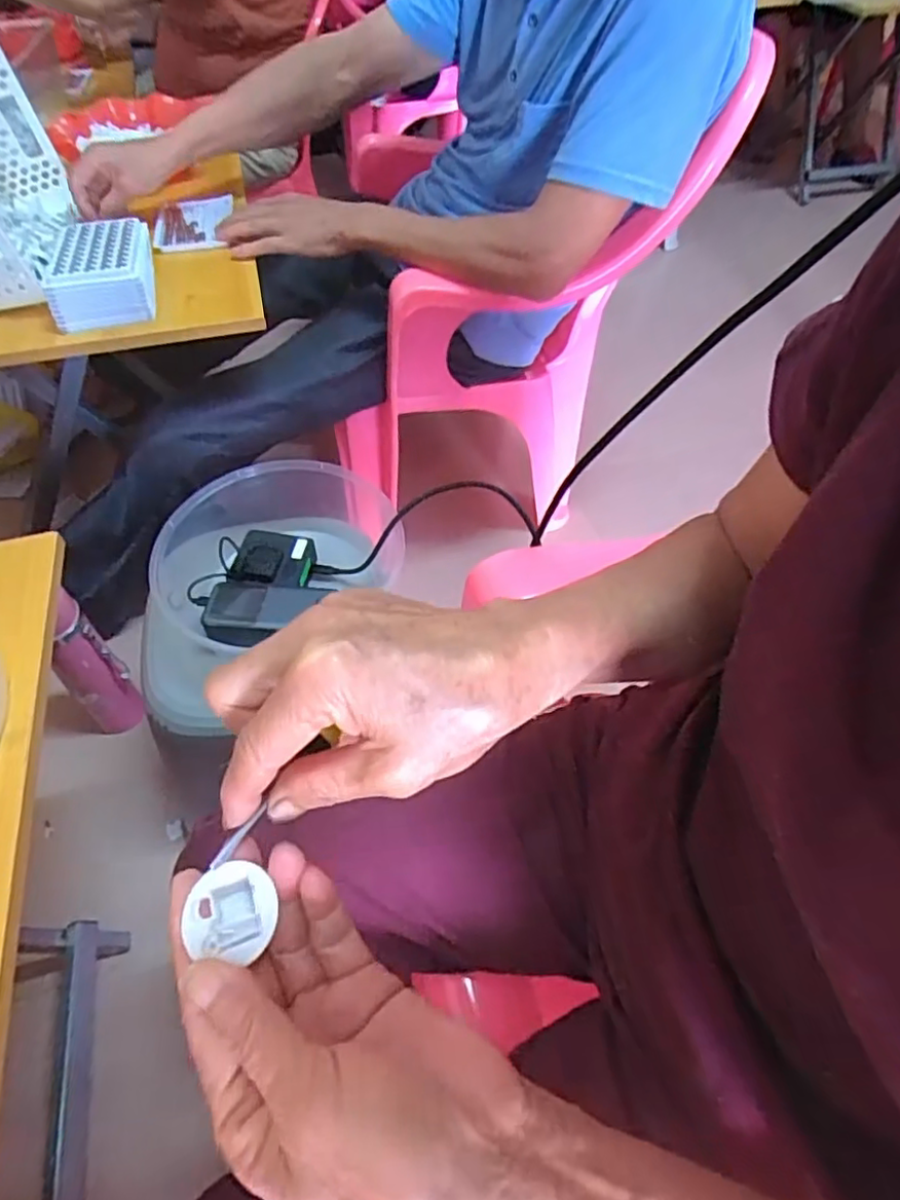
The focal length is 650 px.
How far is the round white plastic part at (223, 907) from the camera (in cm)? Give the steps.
Opposite edges: (235, 860), (235, 965)
Actual size ≈ 3.7 cm
Apparent size = 965 - 860 = 105 px
Depth = focal length · actual size / apparent size = 650 · 3.7 / 105 = 22.9 cm
